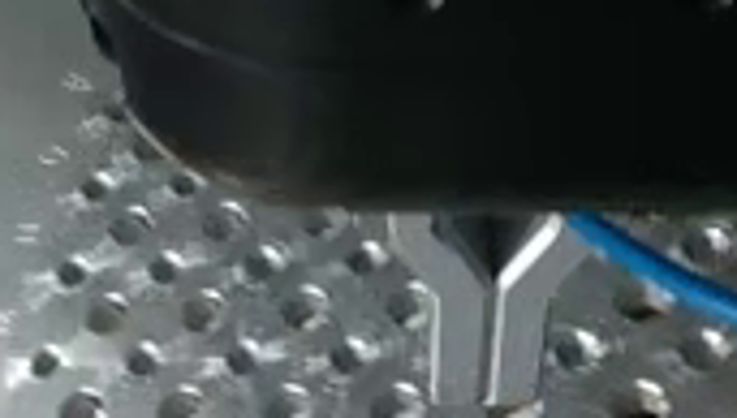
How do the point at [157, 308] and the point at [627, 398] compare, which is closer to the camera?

the point at [627, 398]

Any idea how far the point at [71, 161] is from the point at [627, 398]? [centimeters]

12.8 cm

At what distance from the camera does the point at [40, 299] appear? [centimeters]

25.4 cm

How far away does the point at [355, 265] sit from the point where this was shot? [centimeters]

24.0 cm

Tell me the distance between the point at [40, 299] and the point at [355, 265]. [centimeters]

6.3 cm

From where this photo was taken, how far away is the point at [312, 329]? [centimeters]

23.3 cm

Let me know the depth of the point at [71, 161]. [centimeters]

27.3 cm

